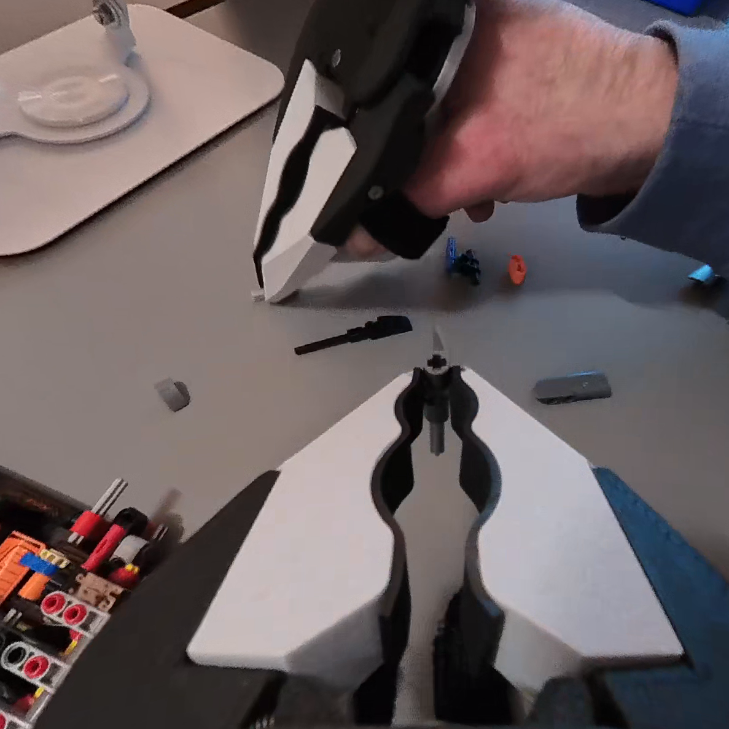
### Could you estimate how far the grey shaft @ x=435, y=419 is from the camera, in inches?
6 in

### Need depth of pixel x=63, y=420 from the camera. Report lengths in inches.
10 in

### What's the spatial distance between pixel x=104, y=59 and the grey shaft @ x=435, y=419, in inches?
15 in

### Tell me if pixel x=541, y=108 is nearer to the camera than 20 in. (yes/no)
yes

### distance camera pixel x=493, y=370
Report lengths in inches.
10 in

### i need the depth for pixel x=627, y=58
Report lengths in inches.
7 in

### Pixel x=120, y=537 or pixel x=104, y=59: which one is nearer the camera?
pixel x=120, y=537

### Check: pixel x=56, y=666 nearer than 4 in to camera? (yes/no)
no

